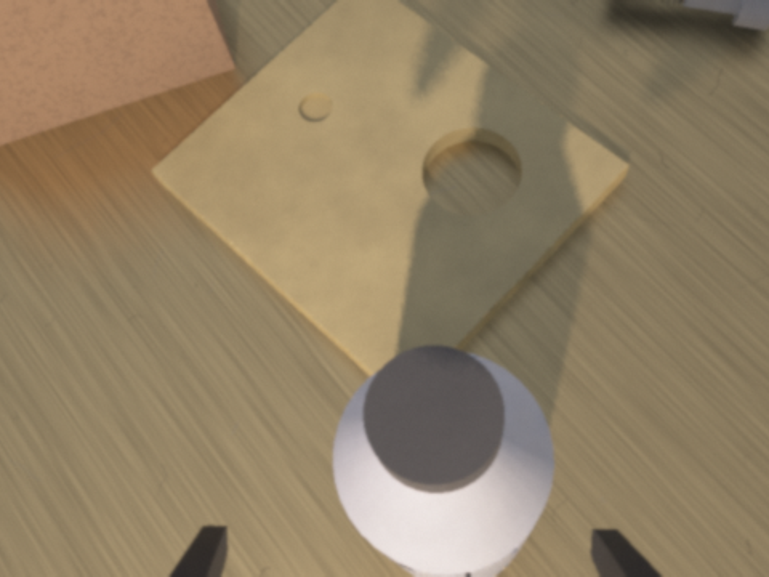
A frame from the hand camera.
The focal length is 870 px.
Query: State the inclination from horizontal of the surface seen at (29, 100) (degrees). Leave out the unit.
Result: 90
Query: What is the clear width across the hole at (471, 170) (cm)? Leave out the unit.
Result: 4
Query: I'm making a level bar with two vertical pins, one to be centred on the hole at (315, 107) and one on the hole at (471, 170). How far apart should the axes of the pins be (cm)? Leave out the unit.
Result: 8
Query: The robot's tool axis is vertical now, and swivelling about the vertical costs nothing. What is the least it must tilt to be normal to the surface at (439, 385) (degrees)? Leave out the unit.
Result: 0
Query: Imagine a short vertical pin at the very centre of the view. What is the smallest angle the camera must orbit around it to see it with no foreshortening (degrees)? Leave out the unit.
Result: 68
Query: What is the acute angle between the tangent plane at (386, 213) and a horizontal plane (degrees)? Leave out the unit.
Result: 0
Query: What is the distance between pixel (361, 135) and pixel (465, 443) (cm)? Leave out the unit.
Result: 23
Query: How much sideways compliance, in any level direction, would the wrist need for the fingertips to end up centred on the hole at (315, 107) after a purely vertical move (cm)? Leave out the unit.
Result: 21
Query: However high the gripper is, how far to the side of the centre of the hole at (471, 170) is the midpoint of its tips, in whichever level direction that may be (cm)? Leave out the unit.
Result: 17
